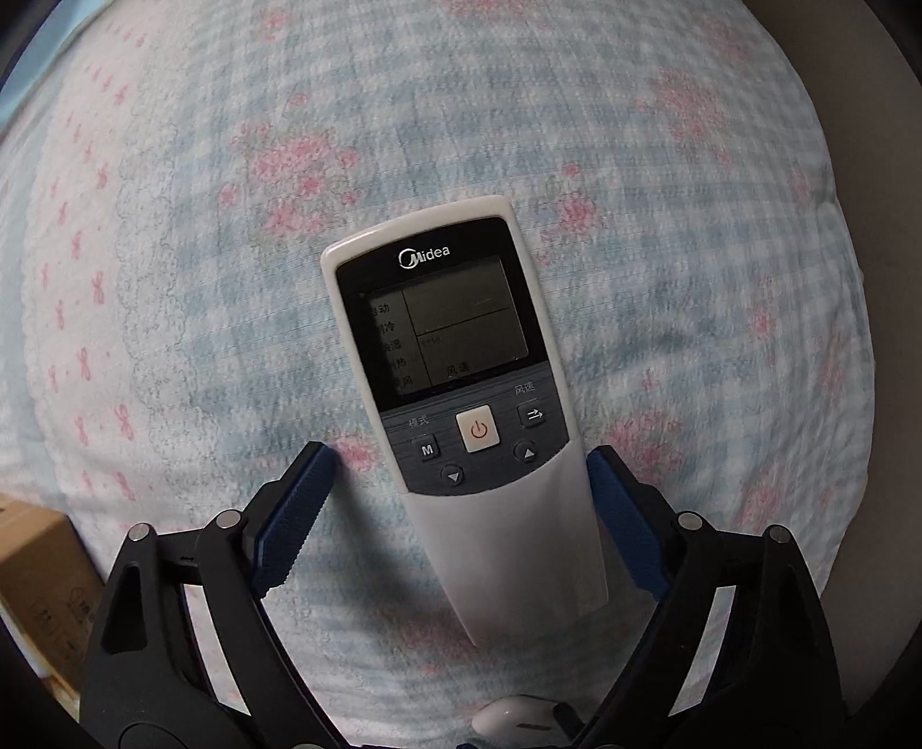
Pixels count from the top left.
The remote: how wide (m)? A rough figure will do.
0.05

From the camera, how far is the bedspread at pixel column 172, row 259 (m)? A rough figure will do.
0.09

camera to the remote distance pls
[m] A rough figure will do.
0.09

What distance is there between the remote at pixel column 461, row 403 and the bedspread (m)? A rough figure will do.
0.12

